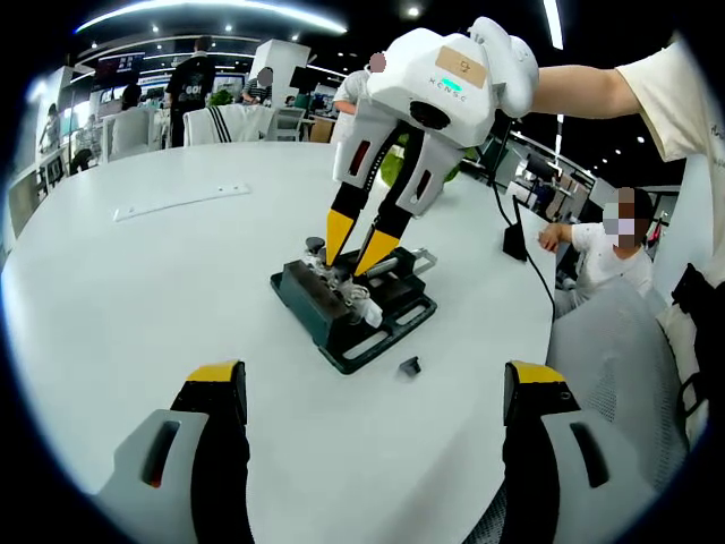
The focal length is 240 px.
Along the camera's viewing axis, the surface at (224, 95) is 157.5 centimeters out.
The direct distance between the surface at (480, 264) and the surface at (392, 86) works out to 40.3 centimeters.
The segment joining the surface at (356, 300) and the surface at (398, 328) has a length of 6.7 centimeters.
In this photo, of the surface at (480, 264) and the surface at (392, 86), the one closer to the camera is the surface at (392, 86).
The surface at (503, 281) sits 40.0 centimeters from the camera.
